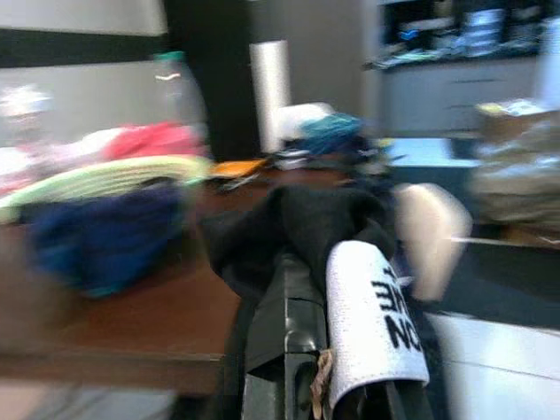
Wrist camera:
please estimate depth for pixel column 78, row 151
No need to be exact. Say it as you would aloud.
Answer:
Seven hundred fifty-seven millimetres
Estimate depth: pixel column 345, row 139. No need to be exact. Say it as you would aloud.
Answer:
One thousand two hundred fifty-eight millimetres
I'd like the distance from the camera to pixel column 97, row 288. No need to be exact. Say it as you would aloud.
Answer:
Three hundred eighty-two millimetres
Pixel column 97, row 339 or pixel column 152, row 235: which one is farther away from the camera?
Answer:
Pixel column 152, row 235
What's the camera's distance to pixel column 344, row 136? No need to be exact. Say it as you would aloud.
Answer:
One thousand two hundred sixty millimetres
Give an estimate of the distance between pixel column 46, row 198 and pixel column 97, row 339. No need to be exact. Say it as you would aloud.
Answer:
Three hundred thirty-six millimetres
